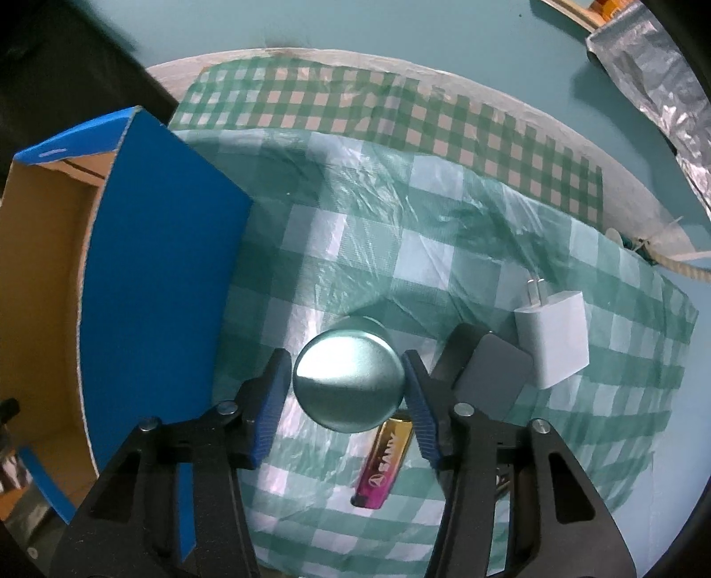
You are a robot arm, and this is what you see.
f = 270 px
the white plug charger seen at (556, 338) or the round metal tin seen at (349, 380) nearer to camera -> The round metal tin
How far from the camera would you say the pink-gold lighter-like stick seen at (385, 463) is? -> Roughly 149 mm
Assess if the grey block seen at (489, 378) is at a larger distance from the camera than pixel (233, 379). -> No
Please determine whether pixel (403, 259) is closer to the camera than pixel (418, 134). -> Yes
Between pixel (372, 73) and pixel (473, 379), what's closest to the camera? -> Pixel (473, 379)
